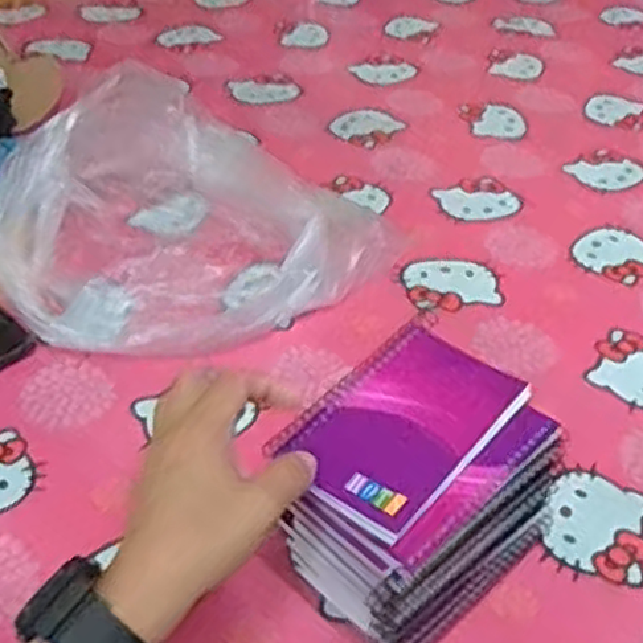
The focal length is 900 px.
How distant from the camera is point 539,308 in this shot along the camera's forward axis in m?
0.736

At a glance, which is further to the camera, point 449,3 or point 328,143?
point 449,3

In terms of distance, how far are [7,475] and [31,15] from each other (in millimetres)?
806

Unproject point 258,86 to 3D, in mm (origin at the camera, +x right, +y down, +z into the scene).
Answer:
(-72, -272, 1043)

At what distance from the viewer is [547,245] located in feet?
2.650

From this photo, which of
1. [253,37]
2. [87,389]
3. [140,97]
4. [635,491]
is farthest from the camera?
[253,37]

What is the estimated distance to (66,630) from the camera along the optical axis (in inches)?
14.51

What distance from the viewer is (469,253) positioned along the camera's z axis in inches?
31.29

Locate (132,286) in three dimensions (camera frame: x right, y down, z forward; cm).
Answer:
(-15.2, -2.8, 73.4)

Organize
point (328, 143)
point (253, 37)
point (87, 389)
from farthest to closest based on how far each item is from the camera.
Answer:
1. point (253, 37)
2. point (328, 143)
3. point (87, 389)

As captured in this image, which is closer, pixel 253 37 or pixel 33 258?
pixel 33 258

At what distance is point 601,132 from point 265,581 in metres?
0.678

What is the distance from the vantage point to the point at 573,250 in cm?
80.0

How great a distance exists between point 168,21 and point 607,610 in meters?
0.965

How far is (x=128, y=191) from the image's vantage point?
83.9cm

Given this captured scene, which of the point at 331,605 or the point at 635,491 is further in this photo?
the point at 635,491

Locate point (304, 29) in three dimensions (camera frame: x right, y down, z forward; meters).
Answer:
(-0.022, -0.385, 1.186)

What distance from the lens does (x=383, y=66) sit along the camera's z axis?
1.102 m

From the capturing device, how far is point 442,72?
3.598 feet

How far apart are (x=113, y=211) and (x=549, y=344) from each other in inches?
15.76

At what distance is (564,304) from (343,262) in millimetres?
186

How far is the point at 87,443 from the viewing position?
24.20 inches

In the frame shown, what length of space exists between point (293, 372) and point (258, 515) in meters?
0.294
